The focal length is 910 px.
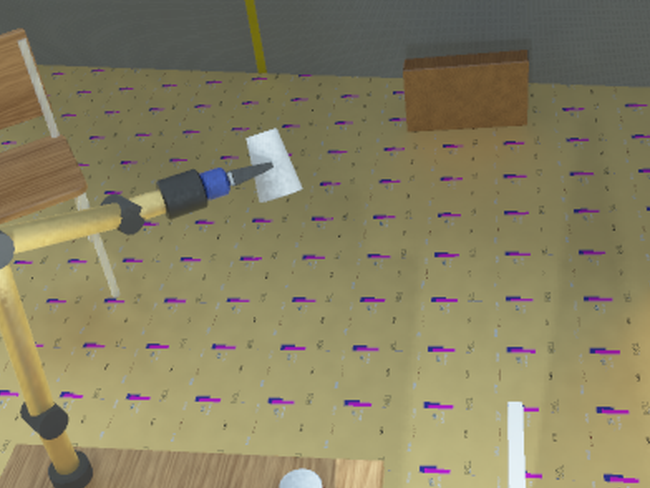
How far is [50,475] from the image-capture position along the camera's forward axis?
143.5 centimetres

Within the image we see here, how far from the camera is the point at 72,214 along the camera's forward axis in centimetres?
135.0

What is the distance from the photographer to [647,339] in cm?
264.8

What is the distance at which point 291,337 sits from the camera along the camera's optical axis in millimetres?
2825

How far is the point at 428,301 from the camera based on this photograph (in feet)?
9.464

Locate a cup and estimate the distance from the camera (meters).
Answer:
[281, 170], 1.528 meters

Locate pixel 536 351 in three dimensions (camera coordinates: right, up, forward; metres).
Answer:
(0.600, -0.308, 2.660)

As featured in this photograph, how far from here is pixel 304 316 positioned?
2.898m

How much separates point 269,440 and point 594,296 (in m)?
1.078

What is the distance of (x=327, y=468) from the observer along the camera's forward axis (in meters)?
1.430

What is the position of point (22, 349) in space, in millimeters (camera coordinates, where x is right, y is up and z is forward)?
(-440, -152, 1277)

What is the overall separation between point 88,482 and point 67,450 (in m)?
0.079

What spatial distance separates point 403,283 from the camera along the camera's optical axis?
9.741 ft
